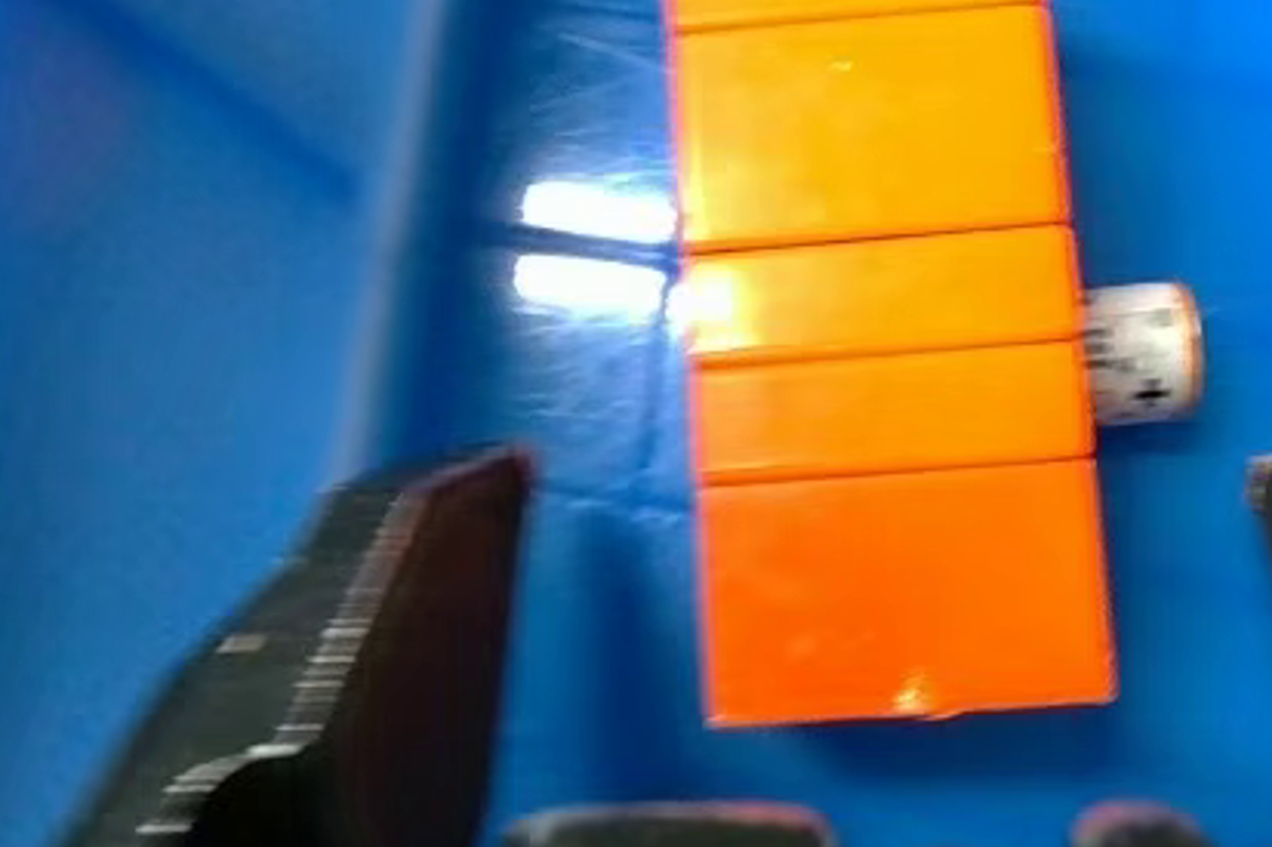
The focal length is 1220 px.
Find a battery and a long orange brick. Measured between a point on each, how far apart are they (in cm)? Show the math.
Battery: pixel (1144, 352), depth ≈ 10.6 cm
Long orange brick: pixel (876, 251), depth ≈ 9.3 cm
Gap in the image plane ≈ 2.5 cm
Depth gap = 10.6 − 9.3 = 1.3 cm
Straight-line distance = √(gap in the image plane² + depth gap²) = √(2.5² + 1.3²) = 2.8 cm
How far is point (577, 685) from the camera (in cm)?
11.2
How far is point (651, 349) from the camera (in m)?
0.118
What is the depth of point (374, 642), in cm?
6.7
